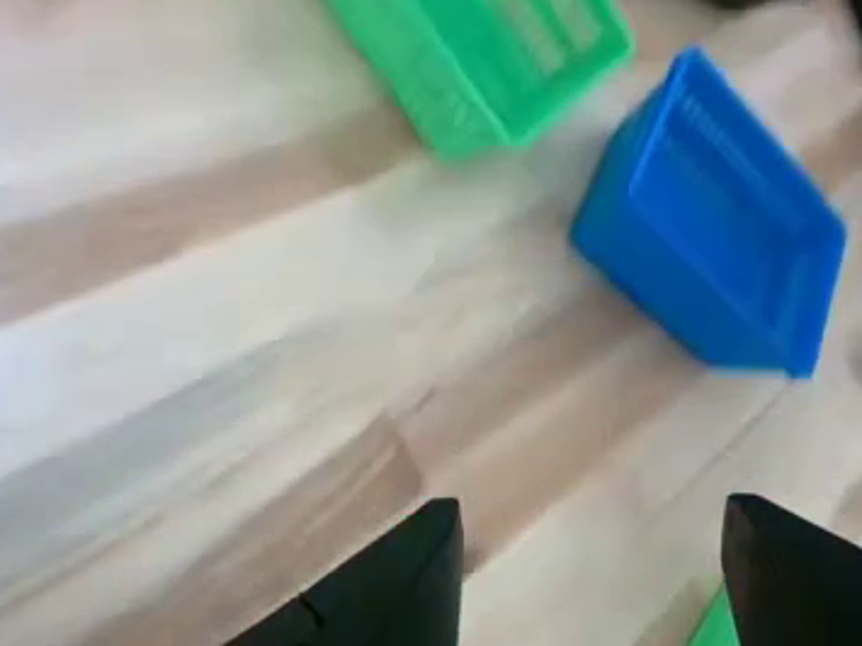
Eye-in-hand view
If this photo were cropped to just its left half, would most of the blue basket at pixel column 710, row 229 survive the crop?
No.

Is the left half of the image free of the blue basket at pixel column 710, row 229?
Yes.

